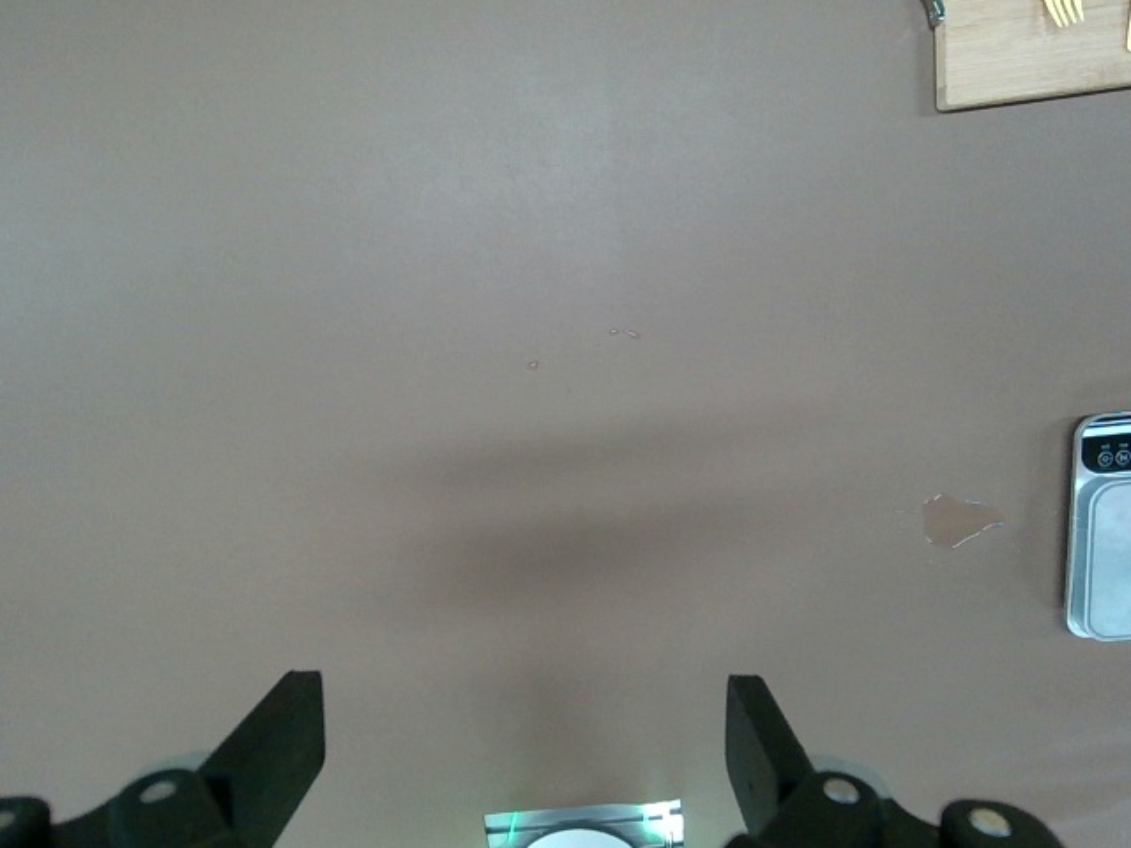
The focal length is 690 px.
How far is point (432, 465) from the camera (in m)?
0.596
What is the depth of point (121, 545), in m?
0.616
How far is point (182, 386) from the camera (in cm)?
58.3
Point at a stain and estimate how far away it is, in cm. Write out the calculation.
Position in the image: (951, 522)
Opposite edges: (955, 548), (966, 501)
Apparent size = √((966 - 955)² + (548 - 501)²) = 48 px
Real size ≈ 4.3 cm
Depth = focal length · real size / apparent size = 690 · 4.3 / 48 = 61.8 cm
